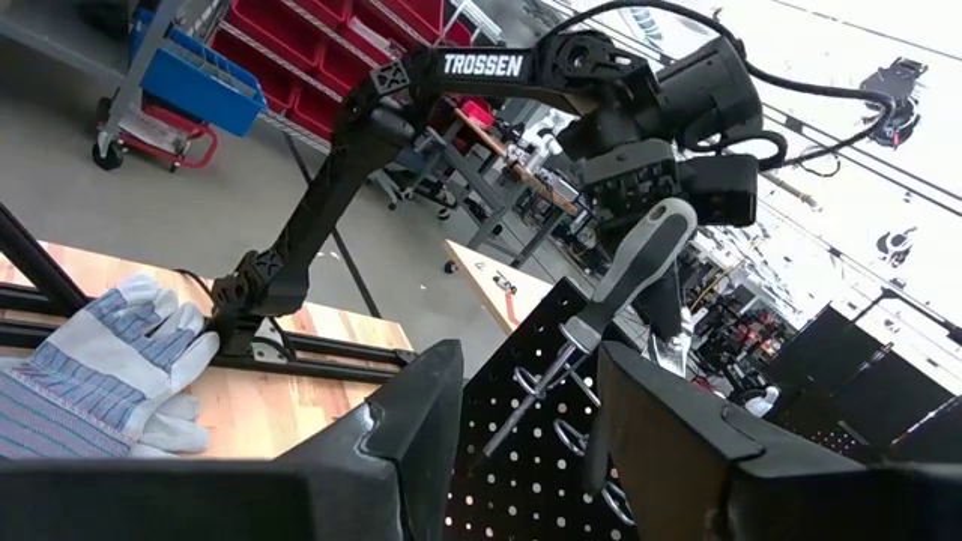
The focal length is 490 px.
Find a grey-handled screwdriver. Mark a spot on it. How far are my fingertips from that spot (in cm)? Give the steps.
Where the fingertips would meet: at (530, 356), depth ≈ 10.9 cm
Grey-handled screwdriver: at (656, 239), depth ≈ 27.3 cm
Ahead = object depth − fingertip depth = 27.3 − 10.9 = 16.4 cm
Right of the fingertips ≈ 8.6 cm
Down from the fingertips ≈ -3.7 cm
Straight-line distance = √(ahead² + right² + down²) = √(16.4² + 8.6² + (-3.7)²) = 18.9 cm
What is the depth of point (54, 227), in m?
1.67
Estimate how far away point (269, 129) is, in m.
3.73
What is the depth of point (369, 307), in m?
2.60
